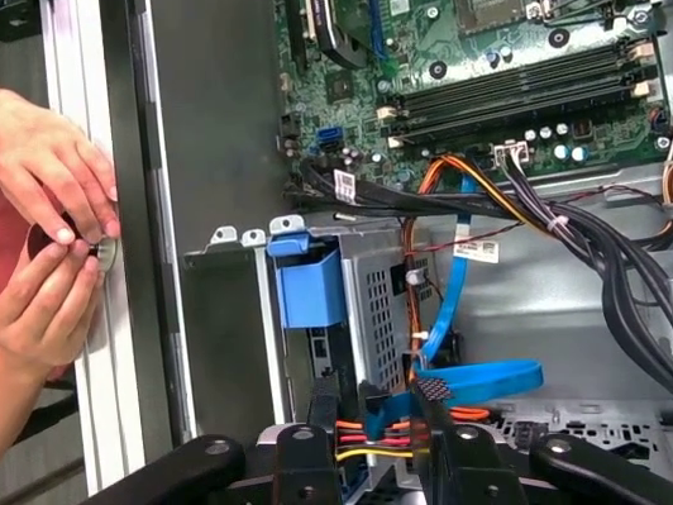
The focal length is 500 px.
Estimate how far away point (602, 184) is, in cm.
29.6
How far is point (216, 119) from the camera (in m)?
0.291
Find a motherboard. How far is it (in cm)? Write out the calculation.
Location: (482, 29)
Endpoints: (278, 46), (660, 31)
Apparent span = sqrt((660 - 278)^2 + (46 - 31)^2) = 382 px
Real span ≈ 25.0 cm
Depth = focal length * real span / apparent span = 500 * 25.0 / 382 = 32.7 cm
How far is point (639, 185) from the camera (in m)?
0.284
